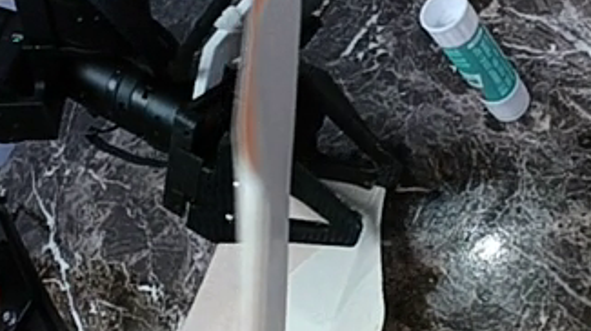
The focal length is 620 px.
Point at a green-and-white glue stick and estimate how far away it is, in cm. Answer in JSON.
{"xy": [451, 20], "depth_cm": 26.3}
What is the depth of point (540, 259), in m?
0.265
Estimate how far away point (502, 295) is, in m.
0.269
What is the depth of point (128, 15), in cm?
32.4
